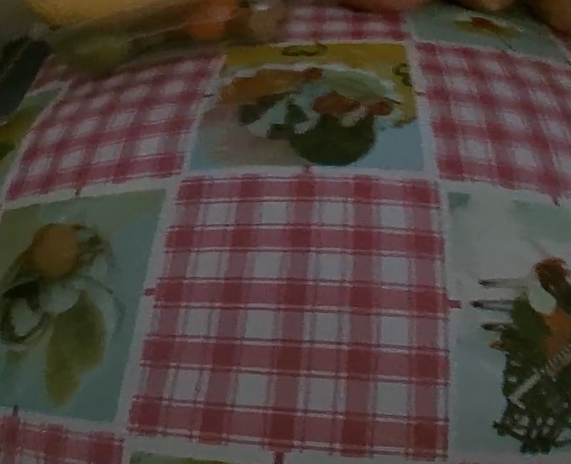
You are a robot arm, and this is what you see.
what depth is the spot at (350, 122) at
[inches] Write numbers in words.
nine inches
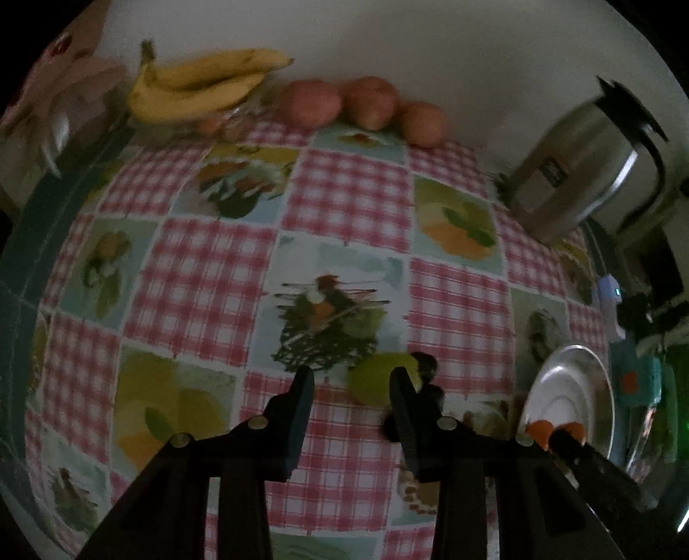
what depth is the spot at (482, 392) at
[inches] Write numbers in words.
eight inches
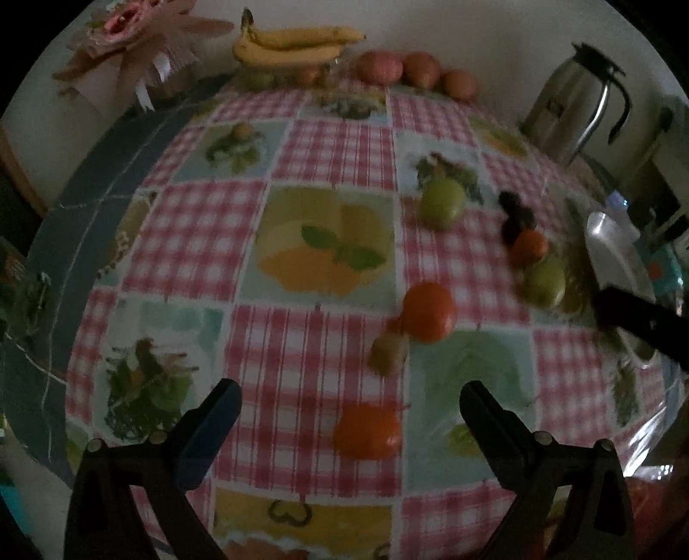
what depth is the spot at (317, 356) at
[inches] Write numbers in words.
seven inches
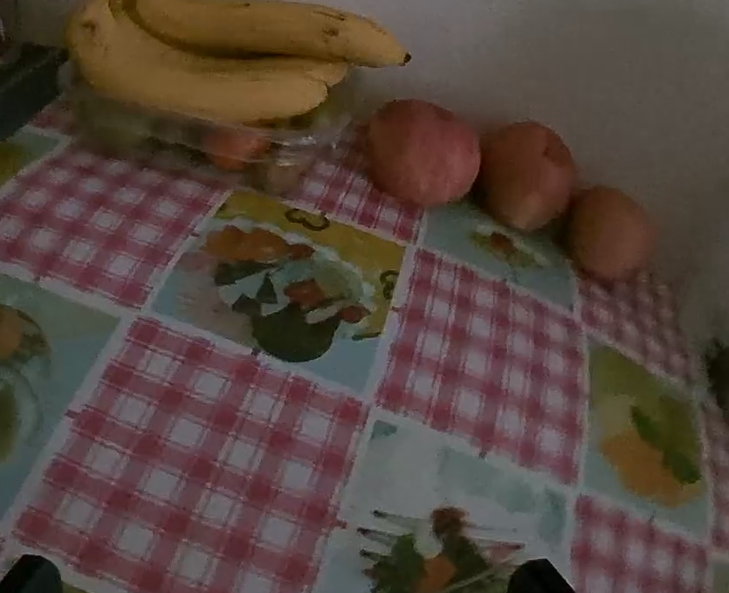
what depth is the spot at (560, 251) at
[inches] Write numbers in words.
sixteen inches
